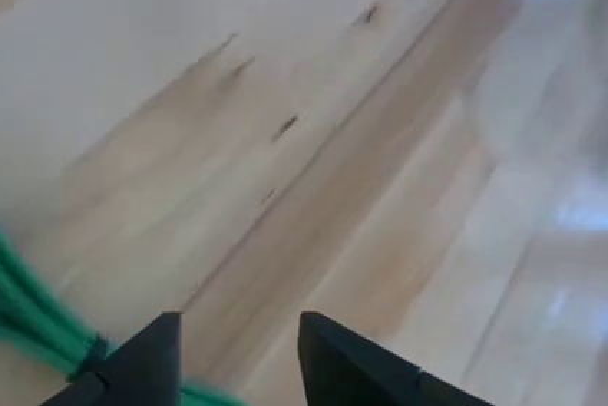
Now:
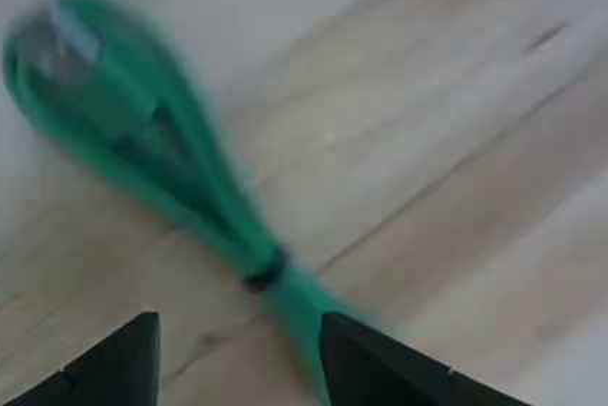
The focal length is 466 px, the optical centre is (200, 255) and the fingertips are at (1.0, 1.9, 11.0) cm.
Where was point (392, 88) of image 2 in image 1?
[172, 181]
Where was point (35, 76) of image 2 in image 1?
out of view
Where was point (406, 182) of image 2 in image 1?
[204, 259]
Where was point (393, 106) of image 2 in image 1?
[177, 196]
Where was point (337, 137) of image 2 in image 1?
[134, 229]
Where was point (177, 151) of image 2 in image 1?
out of view
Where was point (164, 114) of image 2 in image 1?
out of view
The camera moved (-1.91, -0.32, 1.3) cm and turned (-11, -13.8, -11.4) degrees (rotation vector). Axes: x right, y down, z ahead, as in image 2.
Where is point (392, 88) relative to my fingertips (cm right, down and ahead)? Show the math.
Same point in image 1: (172, 181)
Lens distortion: small
With the camera's turn undone = (172, 181) rotated by (11, 13.8, 11.4) degrees = (312, 90)
Disparity in x = 312 − 392 = -80 px
Pixels from centre = 312 − 200 = 112 px
Depth = (focal length × move right − pixels from centre × move ahead) / disparity = (466 × (-1.91) − 112 × 1.3) / (-80) = (-890.06 − 145.6) / (-80) = -1035.66 / (-80) = 12.9 cm
Right of the camera = (x − centre x) × depth / focal length = (392 − 200) × 12.9 / 466 = 5.3 cm
Down from the camera = (y − centre y) × depth / focal length = (88 − 255) × 12.9 / 466 = -4.6 cm
Offset = (right, down, depth) − fingertips = (5.3, -4.6, 12.9) − (1.0, 1.9, 11.0) = (4.3, -6.5, 1.9) cm
Would closing now pinch that exact spot? no
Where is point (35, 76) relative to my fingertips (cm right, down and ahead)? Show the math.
Same point in image 1: out of view, so can't triangulate
Depth by eye ≈ 10.2 cm
Right of the camera = (x − centre x) × depth / focal length = (35 − 200) × 10.2 / 466 = -3.6 cm
Down from the camera = (y − centre y) × depth / focal length = (76 − 255) × 10.2 / 466 = -3.9 cm
Offset = (right, down, depth) − fingertips = (-3.6, -3.9, 10.2) − (1.0, 1.9, 11.0) = (-4.6, -5.8, -0.8) cm
Would closing now pinch that exact spot? no
